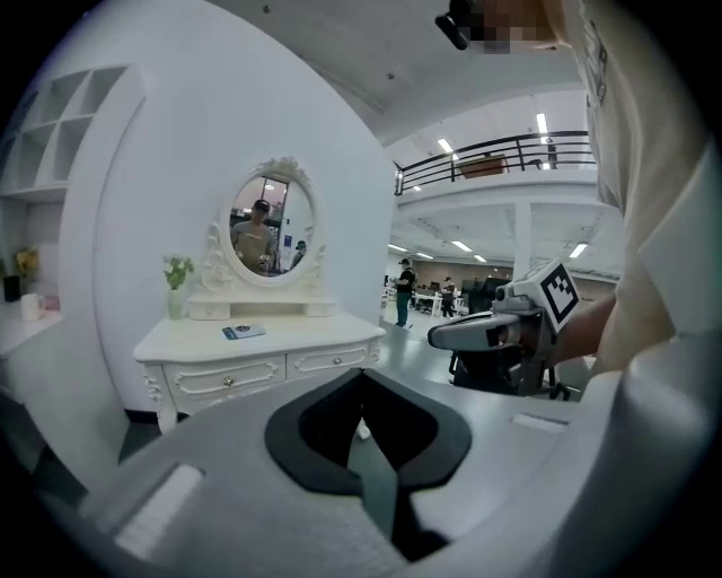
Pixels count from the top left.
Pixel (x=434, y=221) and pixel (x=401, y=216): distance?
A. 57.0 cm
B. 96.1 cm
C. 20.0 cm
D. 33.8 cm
B
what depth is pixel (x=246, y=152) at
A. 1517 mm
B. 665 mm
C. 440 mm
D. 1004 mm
B
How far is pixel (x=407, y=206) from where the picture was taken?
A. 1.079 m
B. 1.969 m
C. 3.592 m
C
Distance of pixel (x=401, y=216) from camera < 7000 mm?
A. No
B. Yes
B
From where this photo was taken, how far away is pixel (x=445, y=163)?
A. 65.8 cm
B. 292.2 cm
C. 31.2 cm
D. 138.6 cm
B
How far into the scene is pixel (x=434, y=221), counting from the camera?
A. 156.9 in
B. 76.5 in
A
